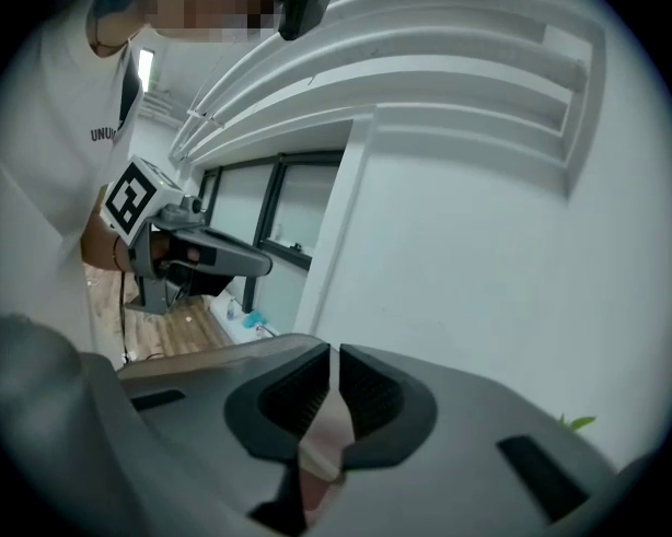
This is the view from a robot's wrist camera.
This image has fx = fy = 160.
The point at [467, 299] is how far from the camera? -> approximately 50.7 centimeters
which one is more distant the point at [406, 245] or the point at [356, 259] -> the point at [356, 259]
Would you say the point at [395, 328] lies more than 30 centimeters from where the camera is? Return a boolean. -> true
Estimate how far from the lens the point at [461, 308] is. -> approximately 51.6 centimeters
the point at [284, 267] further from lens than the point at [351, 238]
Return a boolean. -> true
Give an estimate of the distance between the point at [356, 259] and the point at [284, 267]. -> approximately 77.8 centimeters
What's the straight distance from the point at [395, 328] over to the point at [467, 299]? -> approximately 29.9 centimeters
